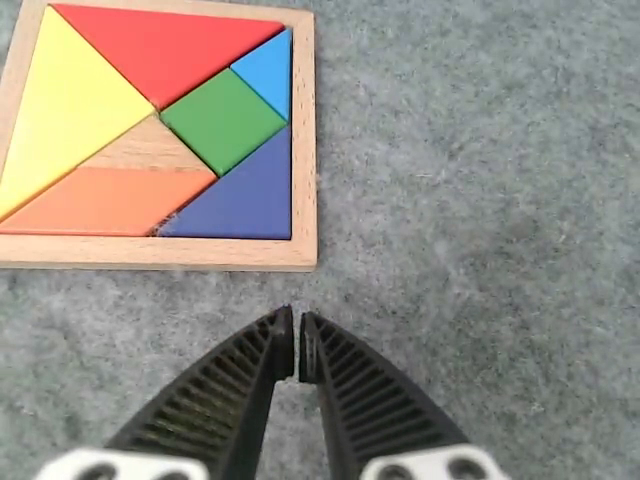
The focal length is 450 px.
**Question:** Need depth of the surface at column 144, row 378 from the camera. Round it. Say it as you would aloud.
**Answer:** fifteen centimetres

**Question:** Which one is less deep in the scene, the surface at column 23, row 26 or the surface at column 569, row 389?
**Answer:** the surface at column 569, row 389

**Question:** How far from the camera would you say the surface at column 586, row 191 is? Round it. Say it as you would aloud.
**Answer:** nineteen centimetres

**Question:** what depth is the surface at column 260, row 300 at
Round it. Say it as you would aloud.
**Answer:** sixteen centimetres

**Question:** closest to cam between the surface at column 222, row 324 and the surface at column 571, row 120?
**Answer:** the surface at column 222, row 324

